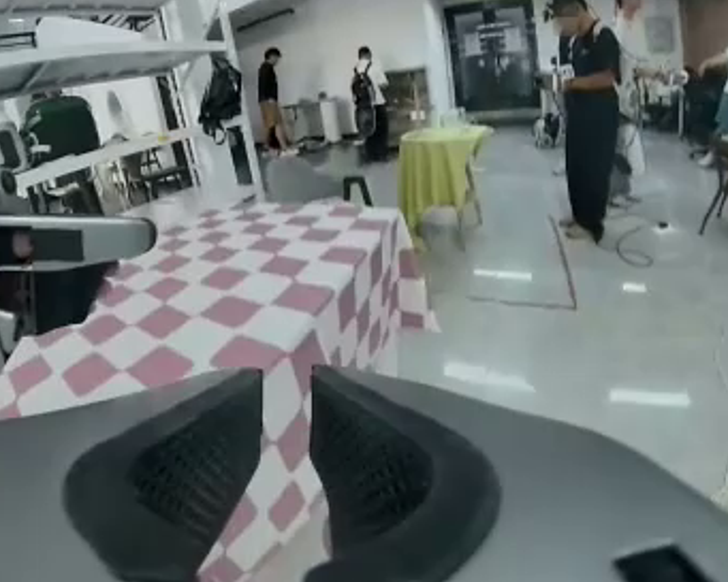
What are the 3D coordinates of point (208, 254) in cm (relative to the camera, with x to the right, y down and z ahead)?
(-34.1, -7.0, 65.3)

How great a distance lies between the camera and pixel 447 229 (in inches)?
94.54

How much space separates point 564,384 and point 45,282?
1.489 metres

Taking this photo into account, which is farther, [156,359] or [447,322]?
[447,322]

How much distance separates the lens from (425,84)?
419.1 centimetres

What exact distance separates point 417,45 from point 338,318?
198.72 inches

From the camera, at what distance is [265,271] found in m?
0.568

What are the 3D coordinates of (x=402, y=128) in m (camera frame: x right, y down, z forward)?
(0.688, -2.488, 4.670)

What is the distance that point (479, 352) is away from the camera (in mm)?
1406

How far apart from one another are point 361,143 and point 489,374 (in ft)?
14.023

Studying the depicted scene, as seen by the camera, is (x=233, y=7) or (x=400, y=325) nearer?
(x=400, y=325)

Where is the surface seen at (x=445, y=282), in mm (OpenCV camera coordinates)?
(454, -40, 1852)

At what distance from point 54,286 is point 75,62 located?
1.441 metres

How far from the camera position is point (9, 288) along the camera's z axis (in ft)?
0.464

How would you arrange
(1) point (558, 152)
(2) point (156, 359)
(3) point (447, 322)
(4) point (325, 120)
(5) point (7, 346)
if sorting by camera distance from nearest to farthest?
1. (5) point (7, 346)
2. (2) point (156, 359)
3. (3) point (447, 322)
4. (1) point (558, 152)
5. (4) point (325, 120)

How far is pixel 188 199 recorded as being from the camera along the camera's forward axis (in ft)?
5.517

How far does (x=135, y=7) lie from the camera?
1108mm

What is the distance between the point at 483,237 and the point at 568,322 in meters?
0.936

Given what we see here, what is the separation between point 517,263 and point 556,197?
1.264 metres

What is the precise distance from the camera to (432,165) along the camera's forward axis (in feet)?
6.004

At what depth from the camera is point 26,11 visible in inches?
24.07

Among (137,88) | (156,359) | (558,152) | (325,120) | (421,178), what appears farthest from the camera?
(325,120)
